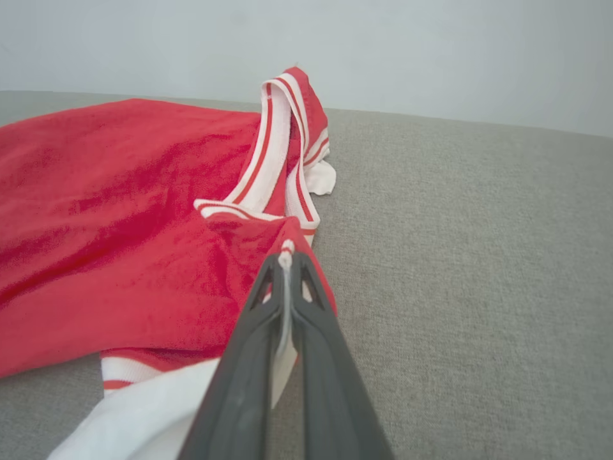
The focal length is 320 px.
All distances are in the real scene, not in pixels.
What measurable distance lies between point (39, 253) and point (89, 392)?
8.7 cm

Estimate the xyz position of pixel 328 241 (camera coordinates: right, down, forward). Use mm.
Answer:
(16, 8, 214)

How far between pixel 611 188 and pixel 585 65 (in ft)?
0.951

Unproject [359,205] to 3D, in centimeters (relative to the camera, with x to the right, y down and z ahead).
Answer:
(4.1, -1.9, 24.1)

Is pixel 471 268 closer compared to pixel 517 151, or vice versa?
pixel 471 268

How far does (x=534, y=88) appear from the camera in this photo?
0.482 metres

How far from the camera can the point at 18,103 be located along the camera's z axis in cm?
39.4

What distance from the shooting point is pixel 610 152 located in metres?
0.339

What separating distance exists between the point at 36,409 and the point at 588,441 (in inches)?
10.68

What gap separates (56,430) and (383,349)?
0.557ft

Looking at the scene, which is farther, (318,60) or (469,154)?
(318,60)

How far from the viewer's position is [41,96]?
1.373ft

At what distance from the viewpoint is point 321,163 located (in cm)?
26.7

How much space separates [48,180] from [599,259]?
37.4 centimetres

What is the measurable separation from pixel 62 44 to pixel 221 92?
312 mm

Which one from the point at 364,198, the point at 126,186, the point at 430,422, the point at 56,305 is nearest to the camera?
the point at 430,422

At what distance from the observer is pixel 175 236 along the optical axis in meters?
0.201

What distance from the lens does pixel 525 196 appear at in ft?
0.846

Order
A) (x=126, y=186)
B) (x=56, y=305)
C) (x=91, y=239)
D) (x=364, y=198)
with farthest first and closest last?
(x=364, y=198)
(x=126, y=186)
(x=91, y=239)
(x=56, y=305)

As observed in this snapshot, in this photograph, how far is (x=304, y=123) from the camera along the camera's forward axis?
0.773 feet

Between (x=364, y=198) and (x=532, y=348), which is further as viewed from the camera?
(x=364, y=198)

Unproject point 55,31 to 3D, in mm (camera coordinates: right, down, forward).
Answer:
(-454, -361, 560)

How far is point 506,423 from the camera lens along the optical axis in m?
0.139
